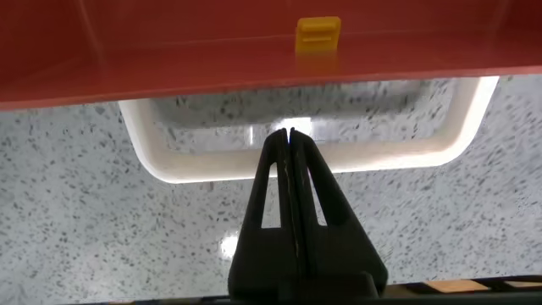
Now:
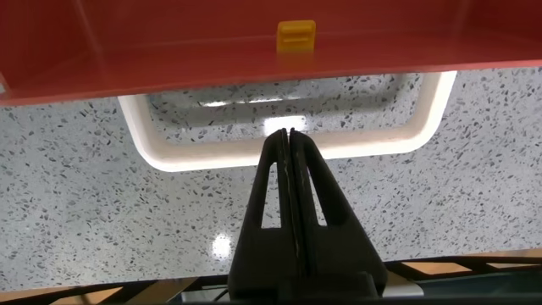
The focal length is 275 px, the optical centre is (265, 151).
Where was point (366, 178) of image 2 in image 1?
[383, 204]
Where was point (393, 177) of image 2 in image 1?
[411, 203]
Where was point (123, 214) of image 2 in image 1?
[139, 238]
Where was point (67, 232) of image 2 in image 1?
[85, 254]
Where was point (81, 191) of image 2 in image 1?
[99, 216]
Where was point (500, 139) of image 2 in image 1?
[524, 166]
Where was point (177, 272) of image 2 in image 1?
[191, 292]
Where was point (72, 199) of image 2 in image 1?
[90, 223]
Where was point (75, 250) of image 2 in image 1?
[93, 270]
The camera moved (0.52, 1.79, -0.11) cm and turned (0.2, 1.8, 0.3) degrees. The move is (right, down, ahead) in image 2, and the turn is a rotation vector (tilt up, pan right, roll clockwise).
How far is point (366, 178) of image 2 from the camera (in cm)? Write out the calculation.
In image 1: (383, 204)
Lens distortion: small
Corrected for the turn = (383, 204) rotated by (-0.2, -1.8, -0.3) degrees = (373, 204)
Parallax in y = 204 − 178 = 26 px
Pixels from centre = 204 − 151 = 53 px
Depth = (focal length × move down − pixels from centre × move ahead) / parallax = (275 × 1.79 − 53 × (-0.11)) / 26 = (492.25 − (-5.83)) / 26 = 498.08 / 26 = 19.2 cm
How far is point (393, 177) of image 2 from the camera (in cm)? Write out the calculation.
In image 1: (411, 203)
Lens distortion: small
Corrected for the turn = (411, 203) rotated by (-0.2, -1.8, -0.3) degrees = (400, 202)
Parallax in y = 202 − 177 = 25 px
Pixels from centre = 202 − 151 = 51 px
Depth = (focal length × move down − pixels from centre × move ahead) / parallax = (275 × 1.79 − 51 × (-0.11)) / 25 = (492.25 − (-5.61)) / 25 = 497.86 / 25 = 19.9 cm
